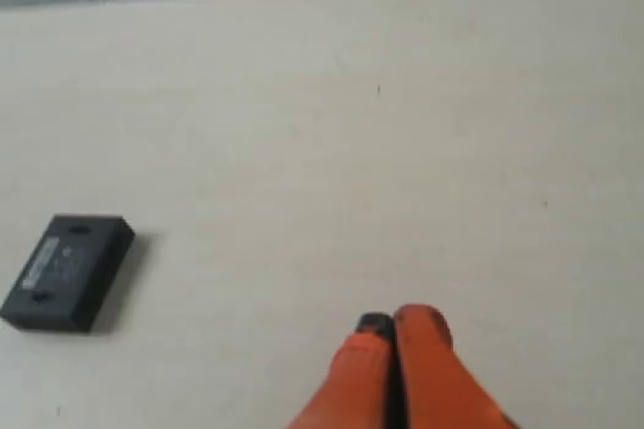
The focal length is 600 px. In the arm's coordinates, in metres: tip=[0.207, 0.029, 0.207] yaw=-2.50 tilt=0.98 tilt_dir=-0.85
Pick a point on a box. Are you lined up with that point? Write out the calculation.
Box: at (66, 270)
Where the gripper would land, going straight down: below the image
Offset right in the image ≈ -0.236 m
Offset up in the image ≈ 0.150 m
Image right, in the arm's axes = (cos(yaw), sin(yaw)) = (cos(-2.50), sin(-2.50)) = (-0.801, -0.598)
Image up, in the arm's axes = (-sin(yaw), cos(yaw)) = (0.598, -0.801)
Move = offset right × image right + offset up × image up = -0.236 × (-0.801, -0.598) + 0.150 × (0.598, -0.801) = (0.279, 0.021) m
Target = tip + move = (0.207, 0.029) + (0.279, 0.021) = (0.486, 0.050) m
Length of the move = √(0.279² + 0.021²) = 0.280 m
Lined up (within 0.02 m)? 0.280 ≥ 0.02, so no
